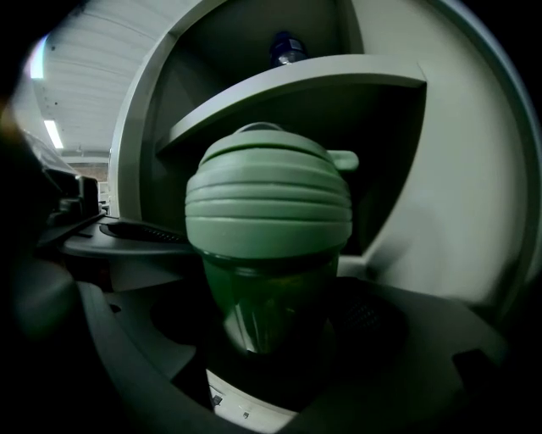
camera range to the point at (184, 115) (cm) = 15
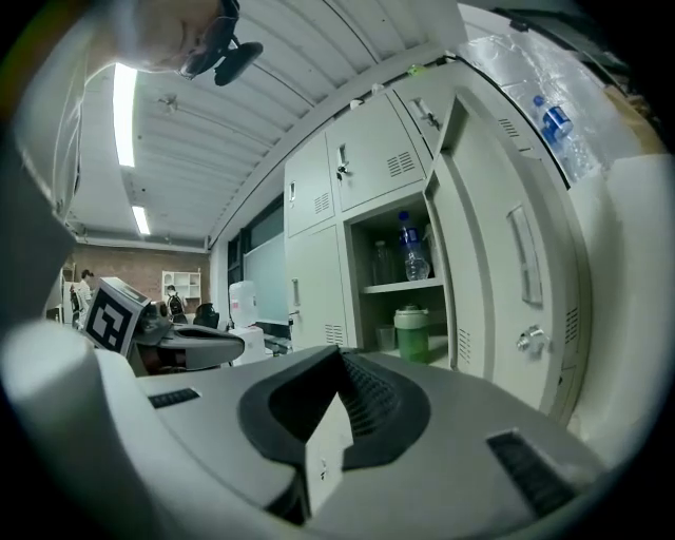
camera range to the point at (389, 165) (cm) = 38
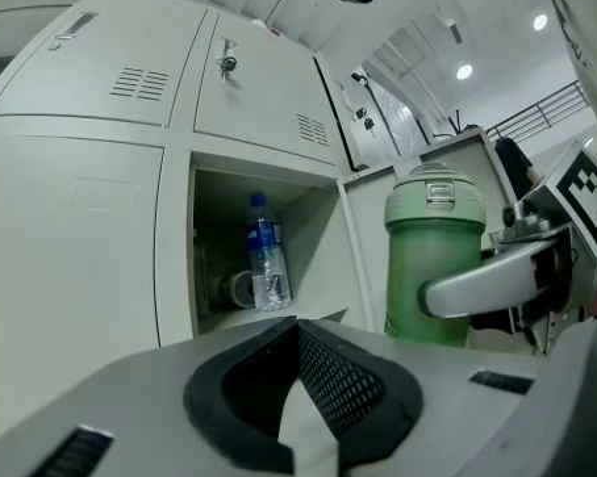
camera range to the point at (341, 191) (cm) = 33
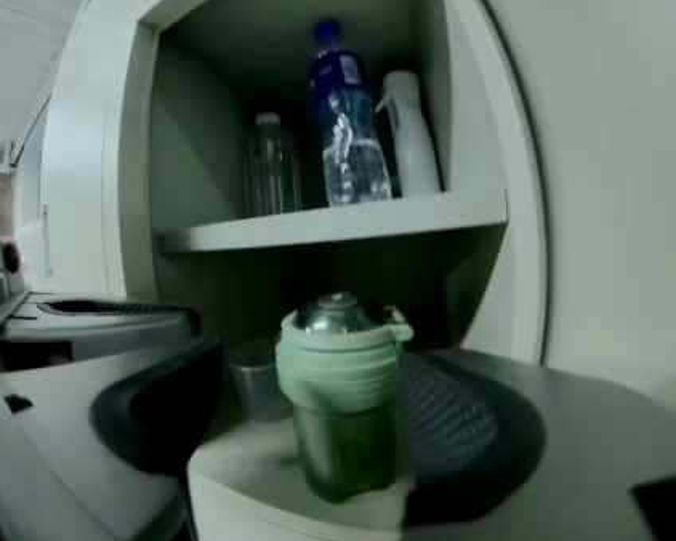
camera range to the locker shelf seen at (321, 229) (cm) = 15
